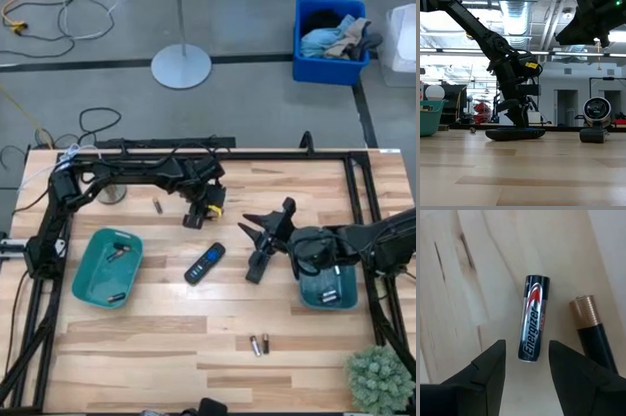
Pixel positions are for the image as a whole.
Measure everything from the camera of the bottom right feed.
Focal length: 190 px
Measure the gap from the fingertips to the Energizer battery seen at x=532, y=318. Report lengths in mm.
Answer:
18 mm
